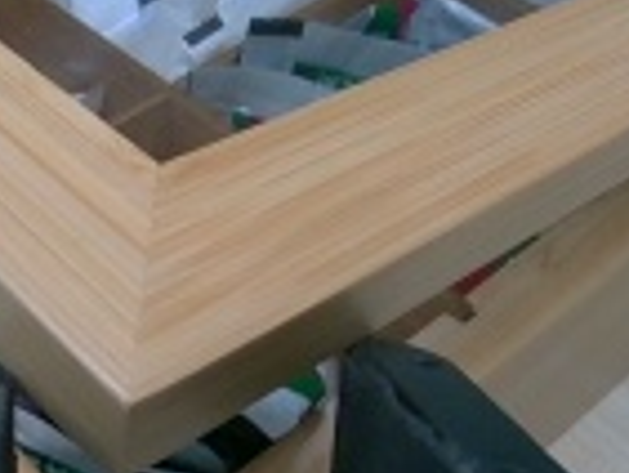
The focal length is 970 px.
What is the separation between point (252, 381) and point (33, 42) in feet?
0.491

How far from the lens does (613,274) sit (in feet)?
0.574

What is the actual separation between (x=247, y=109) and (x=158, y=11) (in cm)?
4.3

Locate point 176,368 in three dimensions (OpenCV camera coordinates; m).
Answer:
(-0.011, 0.011, 0.080)

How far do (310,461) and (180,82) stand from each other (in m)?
0.087

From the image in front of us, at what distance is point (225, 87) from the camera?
19.2 cm

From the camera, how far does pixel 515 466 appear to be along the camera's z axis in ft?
0.250

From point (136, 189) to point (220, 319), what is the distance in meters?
0.018

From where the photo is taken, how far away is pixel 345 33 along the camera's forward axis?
193 millimetres

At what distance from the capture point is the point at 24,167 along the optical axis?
9.5cm

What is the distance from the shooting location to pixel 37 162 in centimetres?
9.6

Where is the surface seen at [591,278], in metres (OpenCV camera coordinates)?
(0.043, 0.007, 0.171)

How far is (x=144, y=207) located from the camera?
3.70 inches

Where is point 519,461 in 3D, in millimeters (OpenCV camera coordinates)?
(15, 17, 77)

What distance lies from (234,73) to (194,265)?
107mm

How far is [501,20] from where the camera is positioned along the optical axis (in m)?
0.218

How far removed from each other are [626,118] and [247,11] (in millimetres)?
99

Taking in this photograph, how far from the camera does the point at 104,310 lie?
0.083 metres
